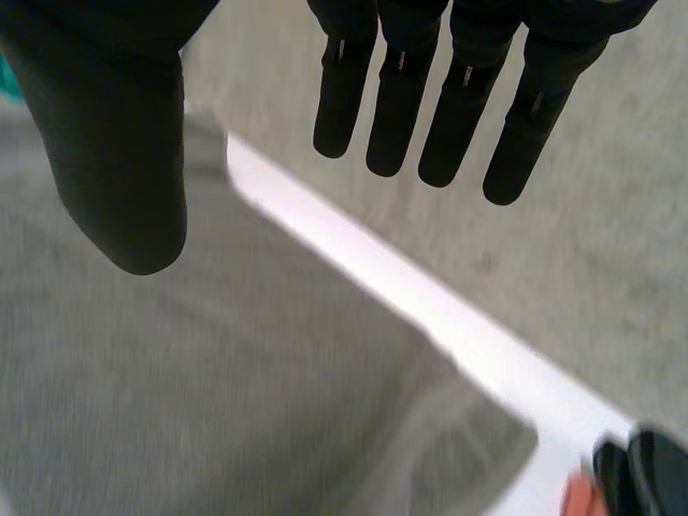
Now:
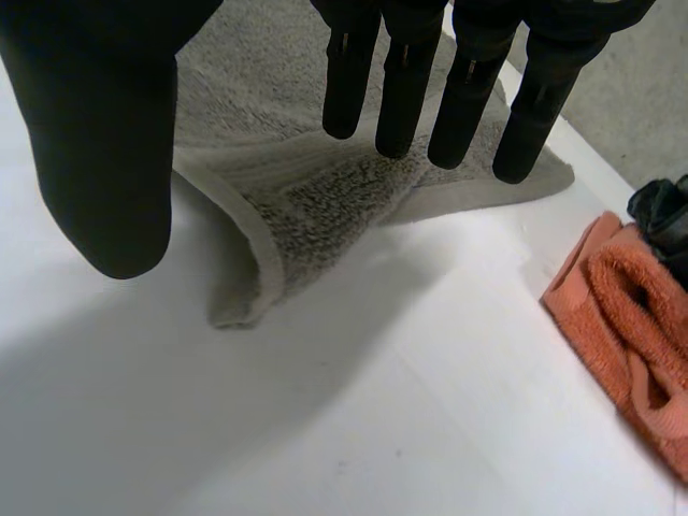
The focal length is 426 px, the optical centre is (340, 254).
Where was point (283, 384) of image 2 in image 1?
out of view
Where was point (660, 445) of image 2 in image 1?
out of view
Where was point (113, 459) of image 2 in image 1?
out of view
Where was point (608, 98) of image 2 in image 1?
[548, 319]
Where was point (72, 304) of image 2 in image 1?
out of view
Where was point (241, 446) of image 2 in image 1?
out of view
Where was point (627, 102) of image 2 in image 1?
[565, 322]
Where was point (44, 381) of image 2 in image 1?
out of view
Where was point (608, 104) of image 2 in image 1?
[550, 324]
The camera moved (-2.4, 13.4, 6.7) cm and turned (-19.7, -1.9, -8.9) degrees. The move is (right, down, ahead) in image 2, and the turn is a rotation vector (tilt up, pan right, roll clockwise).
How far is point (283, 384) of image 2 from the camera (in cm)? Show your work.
Match in image 1: out of view, so can't triangulate
Depth: about 13.5 cm
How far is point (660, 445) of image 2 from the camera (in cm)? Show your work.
Match in image 1: out of view, so can't triangulate
Depth: about 21.0 cm
